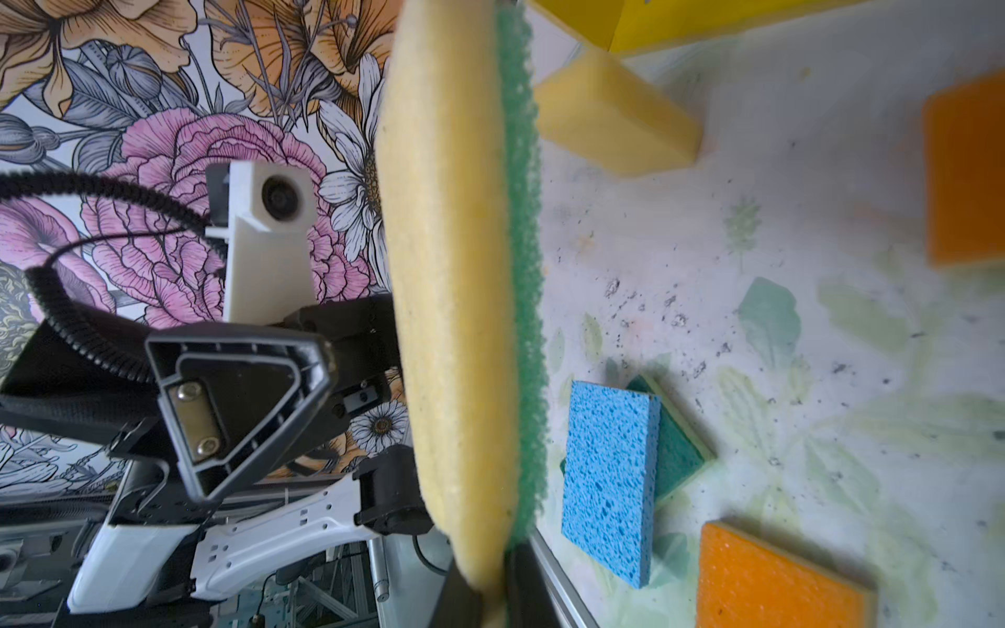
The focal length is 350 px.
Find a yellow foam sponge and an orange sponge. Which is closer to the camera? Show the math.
Yellow foam sponge: at (605, 114), depth: about 21.7 cm
Orange sponge: at (762, 587), depth: about 18.5 cm
Depths: 18.5 < 21.7
Answer: orange sponge
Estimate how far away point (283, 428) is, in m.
0.121
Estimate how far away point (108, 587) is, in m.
0.312
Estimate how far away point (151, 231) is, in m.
0.483
